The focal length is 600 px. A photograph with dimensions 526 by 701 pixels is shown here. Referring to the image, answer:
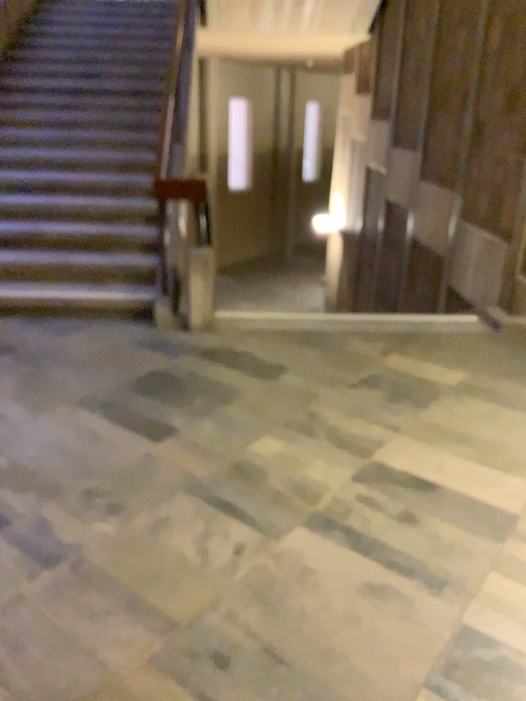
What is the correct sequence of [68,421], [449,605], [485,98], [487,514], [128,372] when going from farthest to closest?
[485,98], [128,372], [68,421], [487,514], [449,605]

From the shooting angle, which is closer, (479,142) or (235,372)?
(235,372)

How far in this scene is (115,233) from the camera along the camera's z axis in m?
4.57

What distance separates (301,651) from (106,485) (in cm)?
100

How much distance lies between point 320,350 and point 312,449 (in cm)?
116

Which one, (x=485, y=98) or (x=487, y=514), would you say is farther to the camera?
(x=485, y=98)

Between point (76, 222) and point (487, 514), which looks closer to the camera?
point (487, 514)

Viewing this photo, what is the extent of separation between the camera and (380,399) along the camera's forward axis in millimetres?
2994

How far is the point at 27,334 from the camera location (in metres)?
3.74

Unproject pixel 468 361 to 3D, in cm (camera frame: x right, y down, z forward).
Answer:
(122, 11, 351)

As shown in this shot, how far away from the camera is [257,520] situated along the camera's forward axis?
82.1 inches

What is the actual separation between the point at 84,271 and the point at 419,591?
3286mm

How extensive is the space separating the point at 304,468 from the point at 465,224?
318 centimetres

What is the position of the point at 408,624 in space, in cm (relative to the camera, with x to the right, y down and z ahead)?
(41, 79, 167)

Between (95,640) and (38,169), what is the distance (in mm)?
4229

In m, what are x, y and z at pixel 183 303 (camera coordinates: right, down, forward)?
(-0.50, -0.25, 3.78)

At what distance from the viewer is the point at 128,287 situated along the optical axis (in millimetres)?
4230

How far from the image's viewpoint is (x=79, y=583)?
1.78 metres

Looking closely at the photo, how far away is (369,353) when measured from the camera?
11.8 ft

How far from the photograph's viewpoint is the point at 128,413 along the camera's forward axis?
110 inches

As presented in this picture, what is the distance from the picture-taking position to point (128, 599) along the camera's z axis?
1.73m

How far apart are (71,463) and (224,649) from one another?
1089mm

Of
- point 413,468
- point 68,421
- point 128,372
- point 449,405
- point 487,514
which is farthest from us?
point 128,372
